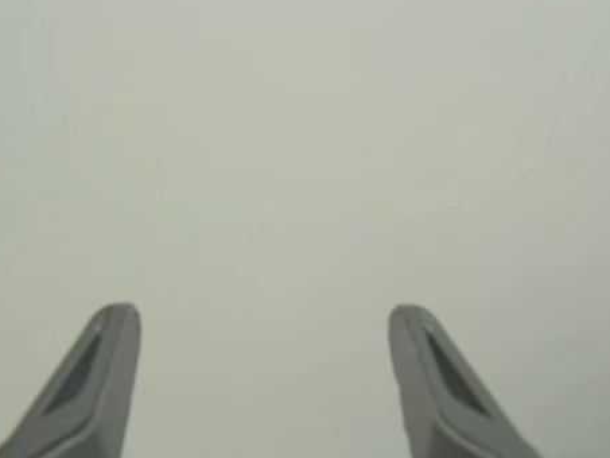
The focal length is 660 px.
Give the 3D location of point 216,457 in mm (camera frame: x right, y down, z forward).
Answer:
(-104, 270, 757)

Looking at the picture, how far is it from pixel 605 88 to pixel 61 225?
1.922 ft

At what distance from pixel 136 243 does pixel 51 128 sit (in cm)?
13.9

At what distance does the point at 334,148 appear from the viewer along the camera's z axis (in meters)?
0.687

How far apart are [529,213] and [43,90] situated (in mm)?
523

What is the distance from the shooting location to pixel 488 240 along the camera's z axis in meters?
0.738

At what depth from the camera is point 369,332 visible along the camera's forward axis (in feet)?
2.440

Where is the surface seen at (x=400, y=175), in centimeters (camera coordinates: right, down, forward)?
(10.1, -5.6, 70.4)

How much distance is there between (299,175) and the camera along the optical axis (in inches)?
27.09

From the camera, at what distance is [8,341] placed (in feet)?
2.253

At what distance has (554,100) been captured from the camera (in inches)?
27.90

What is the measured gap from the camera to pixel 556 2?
2.238ft

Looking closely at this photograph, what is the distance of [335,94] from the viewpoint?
673mm

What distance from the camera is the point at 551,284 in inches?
30.09

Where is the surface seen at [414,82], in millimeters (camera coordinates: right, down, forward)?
(111, -147, 682)

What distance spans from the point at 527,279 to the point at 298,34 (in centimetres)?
37.4

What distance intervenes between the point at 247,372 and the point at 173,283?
0.442 feet

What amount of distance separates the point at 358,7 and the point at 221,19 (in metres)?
0.133
